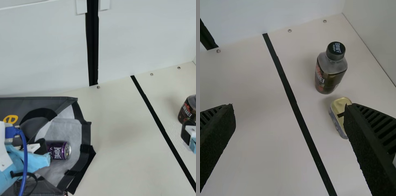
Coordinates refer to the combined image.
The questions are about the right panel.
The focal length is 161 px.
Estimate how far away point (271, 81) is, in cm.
49.4
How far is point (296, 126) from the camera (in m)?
0.44
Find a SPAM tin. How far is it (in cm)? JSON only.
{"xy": [337, 108], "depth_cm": 41.1}
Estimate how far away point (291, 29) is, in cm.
58.6
